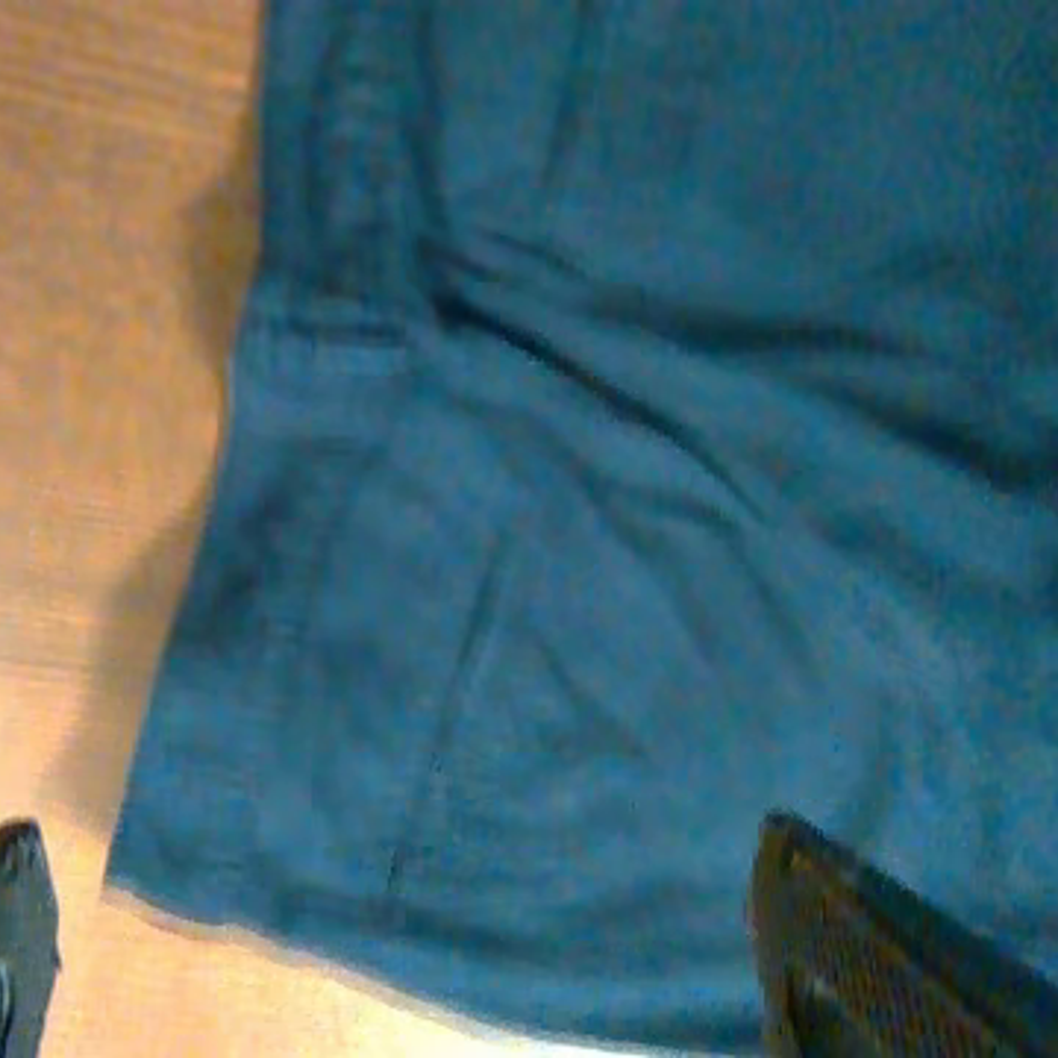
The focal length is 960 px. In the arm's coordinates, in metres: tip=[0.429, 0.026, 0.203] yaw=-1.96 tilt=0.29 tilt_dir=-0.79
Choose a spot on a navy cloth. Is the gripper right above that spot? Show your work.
Navy cloth: at (780, 486)
Where the gripper would land: (329, 513)
Gap right in the picture ≈ 0.152 m
Gap up in the picture ≈ 0.006 m
Picture right, in the arm's axes = (cos(yaw), sin(yaw)) = (cos(-1.96), sin(-1.96)) = (-0.379, -0.925)
Picture up, in the arm's axes = (-sin(yaw), cos(yaw)) = (0.925, -0.379)
Move = gap right × picture right + gap up × picture up = 0.152 × (-0.379, -0.925) + 0.006 × (0.925, -0.379) = (-0.052, -0.143) m
New position = tip + move = (0.429, 0.026) + (-0.052, -0.143) = (0.377, -0.117) m
Length of the move = √((-0.052)² + (-0.143)²) = 0.152 m
Lined up (within 0.02 m)? 0.152 ≥ 0.02, so no
